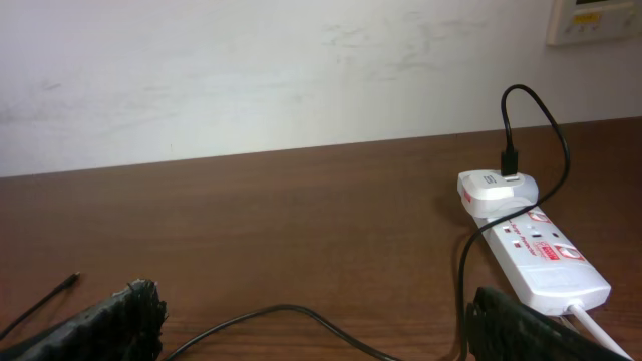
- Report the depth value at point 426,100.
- about 0.573 m
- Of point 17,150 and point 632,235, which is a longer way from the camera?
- point 17,150
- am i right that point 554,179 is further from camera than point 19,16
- no
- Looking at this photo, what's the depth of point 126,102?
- about 0.605 m
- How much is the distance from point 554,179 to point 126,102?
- about 0.710 m
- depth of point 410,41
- about 0.528 m
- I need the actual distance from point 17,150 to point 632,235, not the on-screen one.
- about 1.009 m
